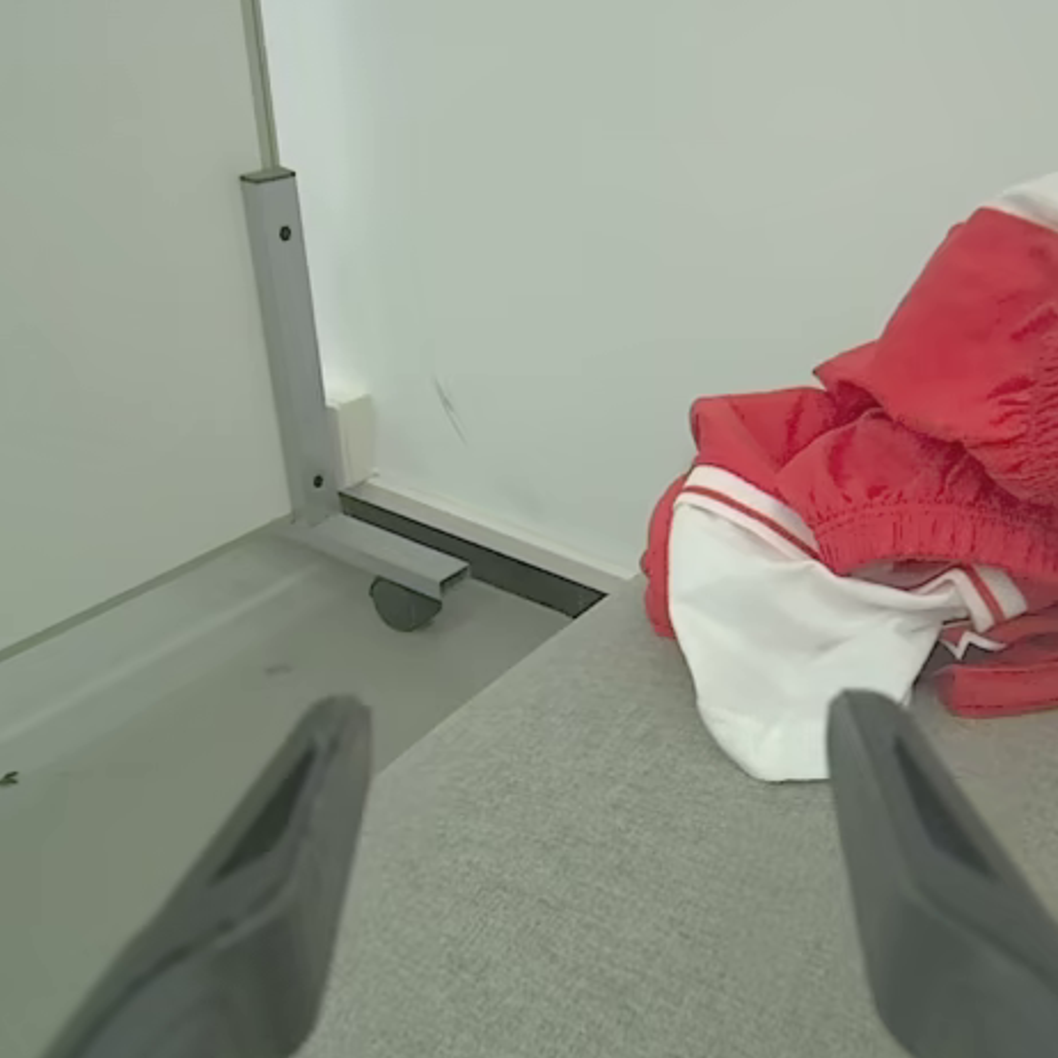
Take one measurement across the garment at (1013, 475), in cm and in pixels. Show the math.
Real size ≈ 15.0 cm
Opposite edges: (988, 206), (1035, 707)
Apparent size = √((1035 - 988)² + (707 - 206)²) = 503 px
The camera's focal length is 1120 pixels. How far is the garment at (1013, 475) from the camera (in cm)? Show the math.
Distance from the camera = focal length · real size / apparent size = 1120 · 15.0 / 503 = 33.4 cm
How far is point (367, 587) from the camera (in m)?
1.064
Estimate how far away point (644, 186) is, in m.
0.795
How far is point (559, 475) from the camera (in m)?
0.949
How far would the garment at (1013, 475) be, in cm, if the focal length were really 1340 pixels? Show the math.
Distance from the camera = focal length · real size / apparent size = 1340 · 15.0 / 503 = 40.0 cm
